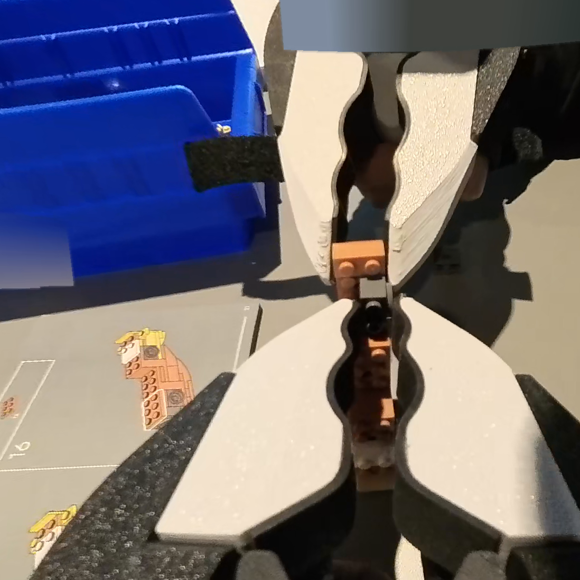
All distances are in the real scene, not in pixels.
From the spot at (x=300, y=251) to the spot at (x=98, y=466) it is 15.8 cm.
The spot at (x=203, y=156) is at a depth of 21.8 cm.
The photo places the spot at (x=300, y=251) at a depth of 27.9 cm.
